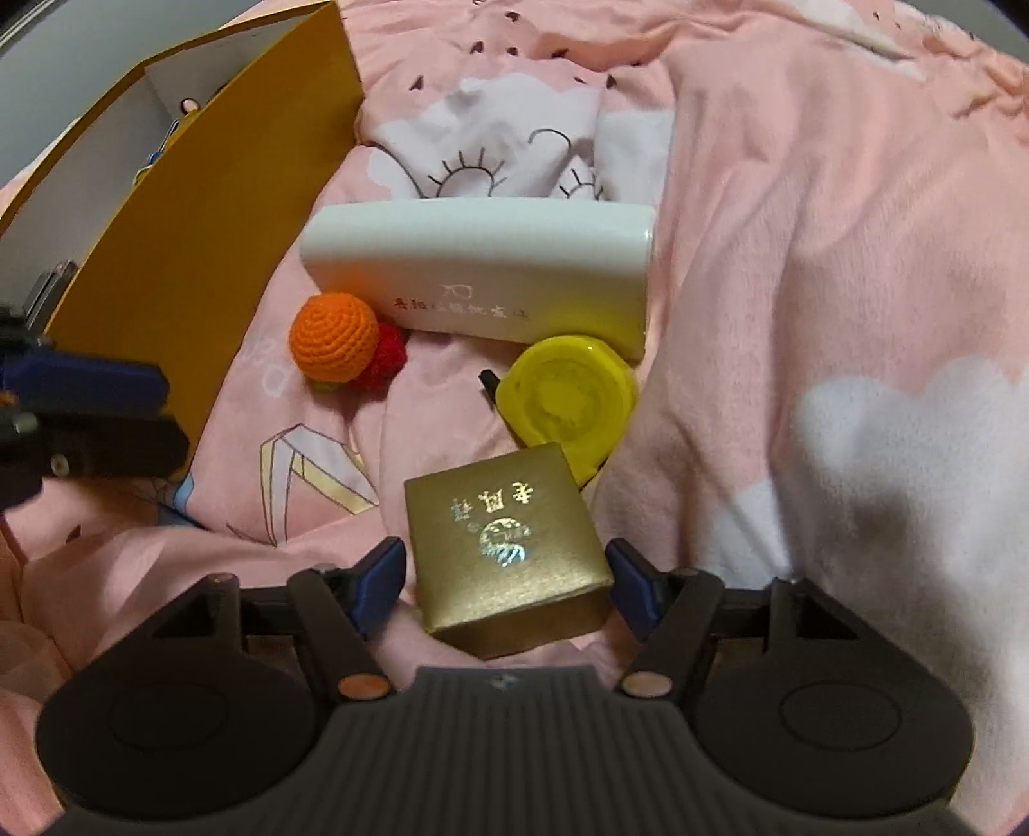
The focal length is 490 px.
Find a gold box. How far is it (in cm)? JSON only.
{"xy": [512, 570], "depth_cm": 12.7}
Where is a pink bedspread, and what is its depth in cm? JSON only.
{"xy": [830, 422], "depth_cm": 8.6}
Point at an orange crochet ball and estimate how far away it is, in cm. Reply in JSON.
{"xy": [334, 335], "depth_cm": 19.4}
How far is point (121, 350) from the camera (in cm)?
15.4
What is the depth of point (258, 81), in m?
0.18
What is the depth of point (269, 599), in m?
0.08
